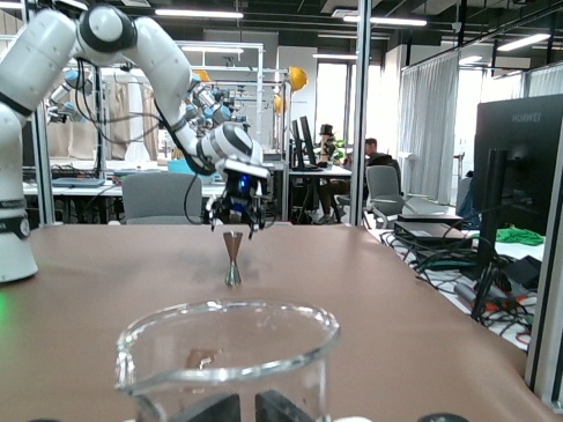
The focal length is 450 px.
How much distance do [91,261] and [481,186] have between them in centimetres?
110.3

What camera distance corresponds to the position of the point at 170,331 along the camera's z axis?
0.457ft

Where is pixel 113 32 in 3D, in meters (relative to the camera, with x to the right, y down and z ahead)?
(-0.330, -0.350, 0.890)

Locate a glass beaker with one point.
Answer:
(222, 394)

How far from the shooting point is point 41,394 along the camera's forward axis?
57.8 centimetres

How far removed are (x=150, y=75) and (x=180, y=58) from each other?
76 mm

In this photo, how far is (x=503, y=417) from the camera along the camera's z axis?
0.548 meters

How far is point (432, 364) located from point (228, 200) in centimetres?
48.7

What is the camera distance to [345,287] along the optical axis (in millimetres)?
1035

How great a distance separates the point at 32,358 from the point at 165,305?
0.892ft

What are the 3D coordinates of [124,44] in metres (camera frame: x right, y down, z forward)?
(-0.318, -0.336, 0.913)

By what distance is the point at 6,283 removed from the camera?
1.002 metres

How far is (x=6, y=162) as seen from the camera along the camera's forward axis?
0.947 metres

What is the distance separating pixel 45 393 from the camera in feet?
1.906

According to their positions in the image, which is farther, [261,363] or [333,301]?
[333,301]

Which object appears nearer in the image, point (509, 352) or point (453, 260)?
point (509, 352)

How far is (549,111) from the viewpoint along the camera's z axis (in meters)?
1.003

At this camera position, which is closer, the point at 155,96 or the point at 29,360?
the point at 29,360
